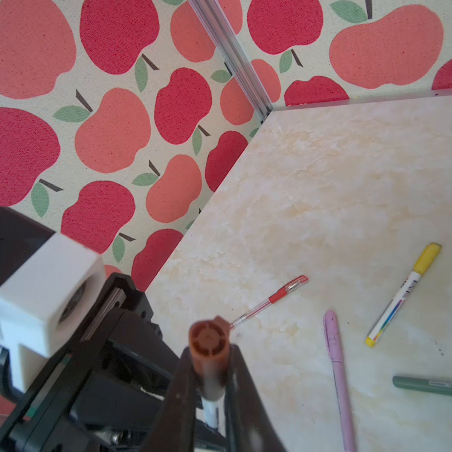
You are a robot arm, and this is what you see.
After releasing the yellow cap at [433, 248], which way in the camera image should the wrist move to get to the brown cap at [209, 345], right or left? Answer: left
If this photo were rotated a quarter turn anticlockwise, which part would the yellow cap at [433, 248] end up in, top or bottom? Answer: top
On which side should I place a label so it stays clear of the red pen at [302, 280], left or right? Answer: left
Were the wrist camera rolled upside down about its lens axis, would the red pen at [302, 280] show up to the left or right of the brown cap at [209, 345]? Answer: left
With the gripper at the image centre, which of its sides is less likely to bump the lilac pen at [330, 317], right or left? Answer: left
